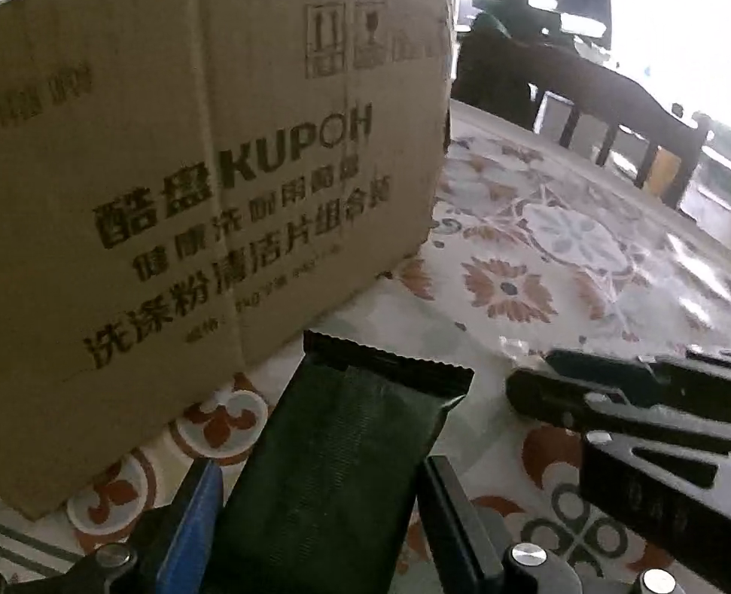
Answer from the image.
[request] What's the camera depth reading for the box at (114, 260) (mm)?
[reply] It's roughly 107 millimeters from the lens.
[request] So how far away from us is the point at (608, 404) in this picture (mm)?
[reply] I'd estimate 129 millimeters.
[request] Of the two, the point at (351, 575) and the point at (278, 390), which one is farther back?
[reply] I think the point at (278, 390).
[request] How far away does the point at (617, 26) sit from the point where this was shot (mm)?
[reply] About 3158 millimeters.
